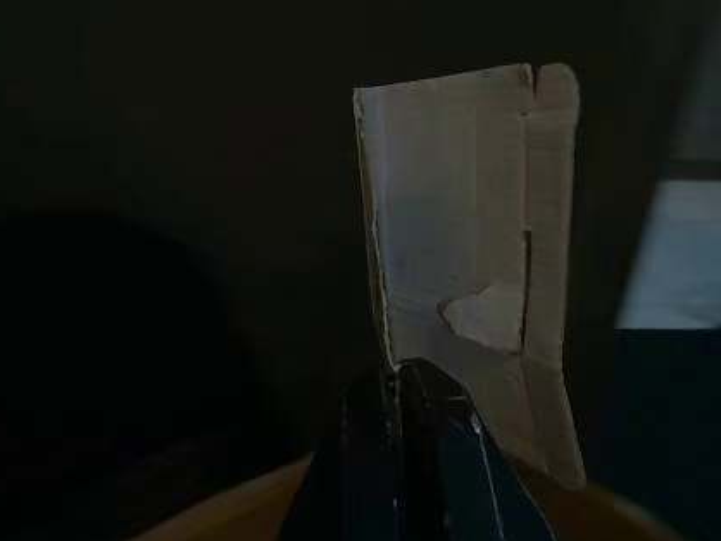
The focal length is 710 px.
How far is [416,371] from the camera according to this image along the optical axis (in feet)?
0.33

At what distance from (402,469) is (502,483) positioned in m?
0.01

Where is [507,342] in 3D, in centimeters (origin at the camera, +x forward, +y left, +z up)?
(14.5, -3.0, -1.5)

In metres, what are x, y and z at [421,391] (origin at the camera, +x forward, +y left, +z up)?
(0.090, -0.008, -0.016)

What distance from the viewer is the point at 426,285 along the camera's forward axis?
0.15 meters

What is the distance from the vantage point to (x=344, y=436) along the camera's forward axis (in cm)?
8.3

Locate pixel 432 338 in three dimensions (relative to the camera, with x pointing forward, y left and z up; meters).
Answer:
(0.146, -0.015, -0.014)

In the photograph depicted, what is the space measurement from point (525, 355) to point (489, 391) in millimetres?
11

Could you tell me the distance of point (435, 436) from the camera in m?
0.08

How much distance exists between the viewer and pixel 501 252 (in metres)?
0.14

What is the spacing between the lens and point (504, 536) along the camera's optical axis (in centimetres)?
7.0

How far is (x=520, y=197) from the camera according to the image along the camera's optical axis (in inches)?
5.55

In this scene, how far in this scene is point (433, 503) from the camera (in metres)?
0.07

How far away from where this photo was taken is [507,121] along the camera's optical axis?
139mm

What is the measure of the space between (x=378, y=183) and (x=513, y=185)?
27mm
